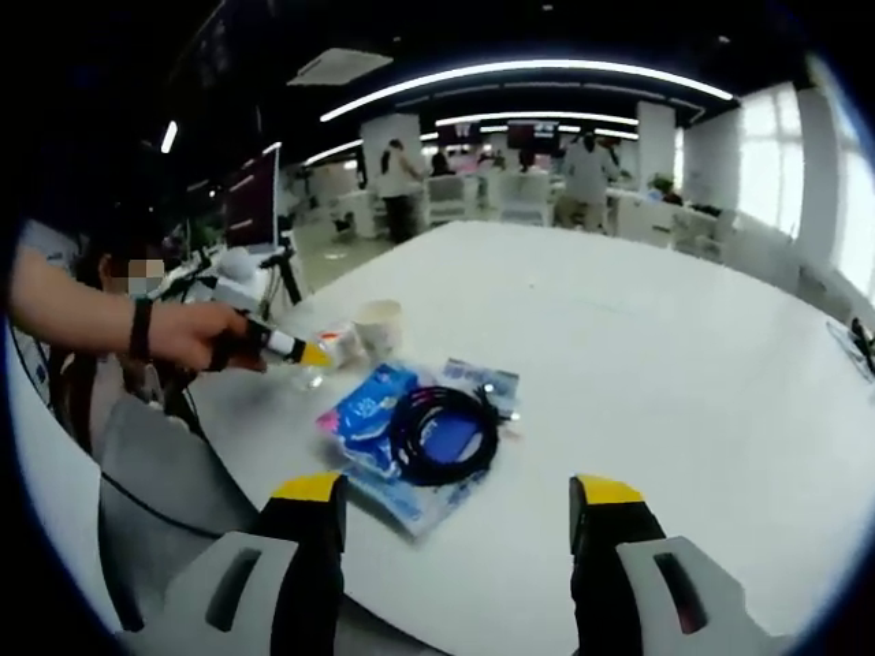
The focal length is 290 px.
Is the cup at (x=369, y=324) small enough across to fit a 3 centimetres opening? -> no
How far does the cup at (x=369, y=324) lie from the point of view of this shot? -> Close to 357 millimetres.
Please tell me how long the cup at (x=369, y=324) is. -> Best guess, 85 millimetres.
